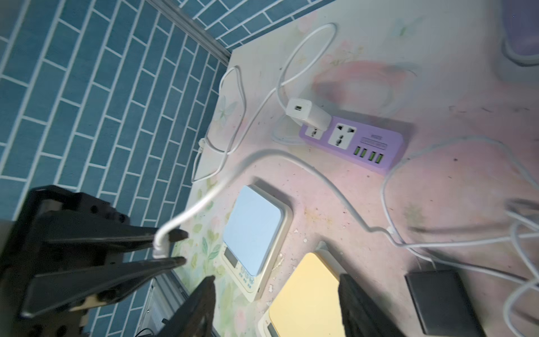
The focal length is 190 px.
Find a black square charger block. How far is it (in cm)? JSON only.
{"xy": [446, 314], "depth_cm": 18.2}
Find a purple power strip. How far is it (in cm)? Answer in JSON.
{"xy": [371, 146], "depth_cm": 25.9}
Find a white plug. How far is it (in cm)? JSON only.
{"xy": [304, 111], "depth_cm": 27.3}
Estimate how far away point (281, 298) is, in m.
0.29
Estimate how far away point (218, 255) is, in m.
0.43
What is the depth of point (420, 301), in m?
0.20
